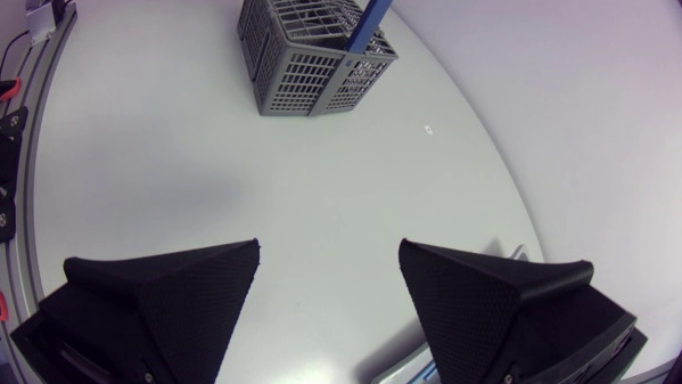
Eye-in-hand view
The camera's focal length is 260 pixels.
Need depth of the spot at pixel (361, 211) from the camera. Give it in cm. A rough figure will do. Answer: Roughly 31cm.
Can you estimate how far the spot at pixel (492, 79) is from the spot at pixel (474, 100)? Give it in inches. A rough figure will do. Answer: The distance is about 3in.
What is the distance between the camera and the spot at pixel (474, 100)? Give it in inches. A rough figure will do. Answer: 24in, roughly.
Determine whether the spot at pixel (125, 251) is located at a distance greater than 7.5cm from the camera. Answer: yes
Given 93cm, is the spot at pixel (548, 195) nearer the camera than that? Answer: yes
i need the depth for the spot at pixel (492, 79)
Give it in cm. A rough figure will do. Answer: It's about 55cm away.
